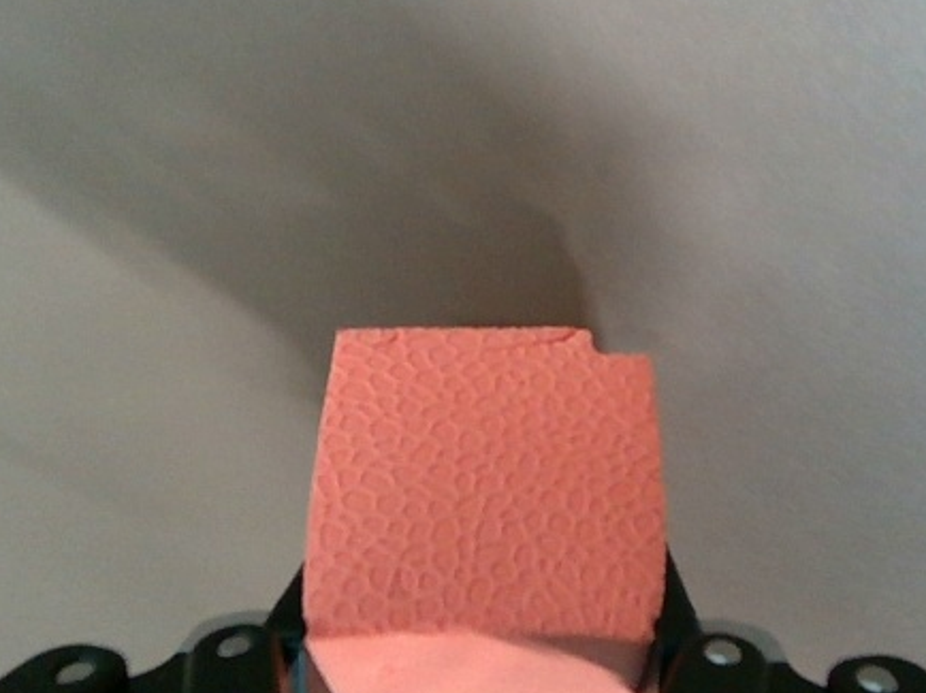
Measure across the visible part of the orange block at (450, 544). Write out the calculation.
Real span ~ 5.8 cm
Edge pixels: (308, 544), (664, 544)
Span in pixels = 664 - 308 = 356 px
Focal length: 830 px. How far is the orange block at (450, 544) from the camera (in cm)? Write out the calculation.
Depth = focal length * real span / span in pixels = 830 * 5.8 / 356 = 13.5 cm
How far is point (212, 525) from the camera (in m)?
0.25
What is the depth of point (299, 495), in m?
0.23
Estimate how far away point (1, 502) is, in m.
0.26
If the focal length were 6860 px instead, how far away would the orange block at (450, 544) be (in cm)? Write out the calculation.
Depth = focal length * real span / span in pixels = 6860 * 5.8 / 356 = 111.8 cm
